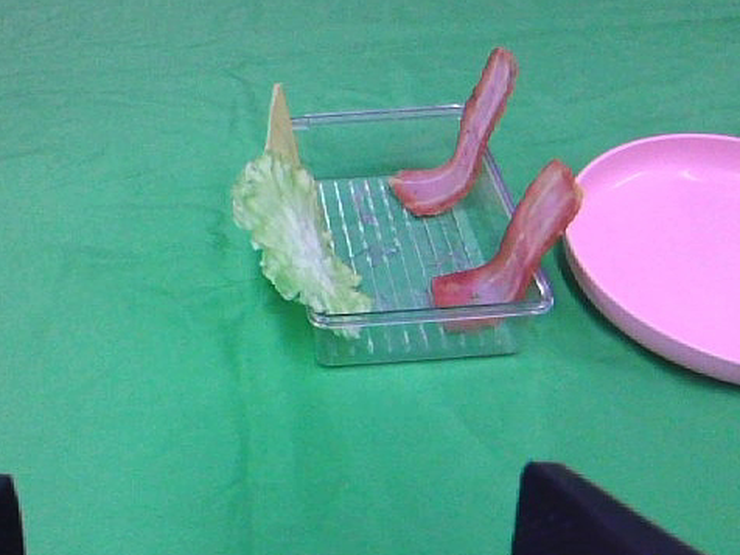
the lettuce at (275, 199) separation from fingertips: 0.333 m
